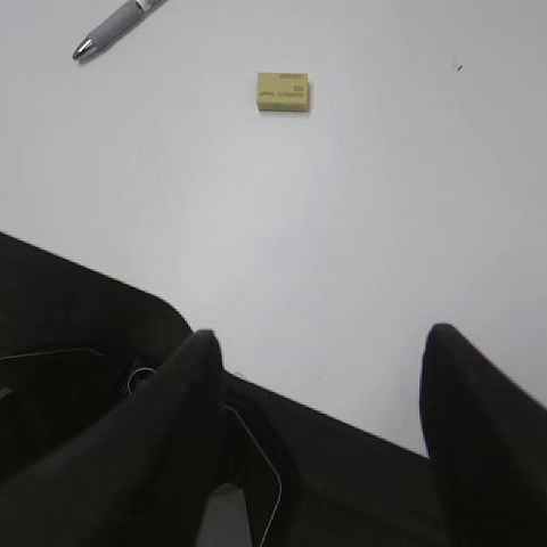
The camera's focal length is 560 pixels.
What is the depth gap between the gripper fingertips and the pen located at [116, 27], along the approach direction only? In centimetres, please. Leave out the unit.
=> 29.4
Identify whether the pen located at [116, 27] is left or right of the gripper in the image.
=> left
